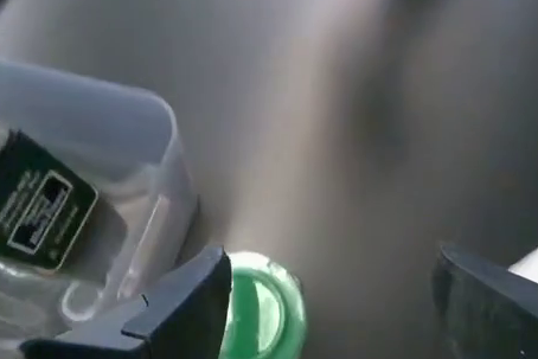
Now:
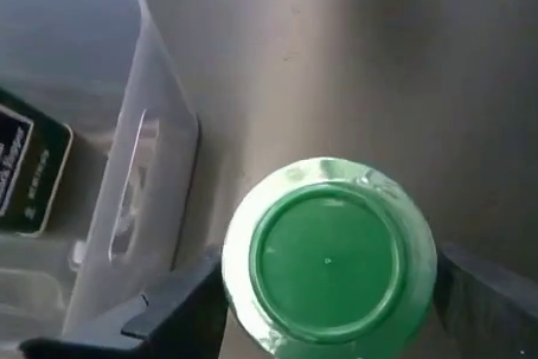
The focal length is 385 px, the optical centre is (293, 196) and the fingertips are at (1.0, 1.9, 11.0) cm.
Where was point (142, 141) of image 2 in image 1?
[156, 215]
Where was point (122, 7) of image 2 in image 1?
[157, 121]
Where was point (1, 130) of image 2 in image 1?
[50, 190]
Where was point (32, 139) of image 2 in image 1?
[69, 198]
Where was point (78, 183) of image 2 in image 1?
[92, 234]
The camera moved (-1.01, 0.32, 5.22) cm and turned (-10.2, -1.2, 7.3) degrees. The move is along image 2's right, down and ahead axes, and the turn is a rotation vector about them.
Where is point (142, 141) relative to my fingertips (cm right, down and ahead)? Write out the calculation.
Match in image 1: (156, 215)
Lens distortion: small
Corrected for the turn = (156, 215) rotated by (10.2, 1.2, -7.3) degrees = (164, 163)
Disparity in x = 164 - 142 = 22 px
Pixels from centre = 164 - 293 = -129 px
Depth = (focal length * move right - pixels from centre * move ahead) / disparity = (385 * (-1.01) - (-129) * 5.22) / 22 = (-388.85 - (-673.38)) / 22 = 284.53 / 22 = 12.9 cm
Right of the camera = (x - centre x) * depth / focal length = (142 - 293) * 12.9 / 385 = -5.1 cm
Down from the camera = (y - centre y) * depth / focal length = (141 - 196) * 12.9 / 385 = -1.8 cm
From the fingertips = (right, down, depth) - fingertips = (-5.1, -1.8, 12.9) - (1.0, 1.9, 11.0) = (-6.1, -3.7, 1.9) cm
If I closed now, would that point be between the fingertips? no
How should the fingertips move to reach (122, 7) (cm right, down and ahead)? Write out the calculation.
Match in image 1: (157, 121)
Lens distortion: small
Corrected for the turn = (157, 121) rotated by (10.2, 1.2, -7.3) degrees = (146, 66)
Disparity in y = 66 - 7 = 59 px
Pixels from centre = 66 - 196 = -130 px
Depth = (focal length * move down - pixels from centre * move ahead) / disparity = (385 * 0.32 - (-130) * 5.22) / 59 = (123.2 - (-678.6)) / 59 = 801.8 / 59 = 13.6 cm
Right of the camera = (x - centre x) * depth / focal length = (122 - 293) * 13.6 / 385 = -6.0 cm
Down from the camera = (y - centre y) * depth / focal length = (7 - 196) * 13.6 / 385 = -6.7 cm
From the fingertips = (right, down, depth) - fingertips = (-6.0, -6.7, 13.6) - (1.0, 1.9, 11.0) = (-7.0, -8.6, 2.6) cm
If I closed now, would that point be between the fingertips? no
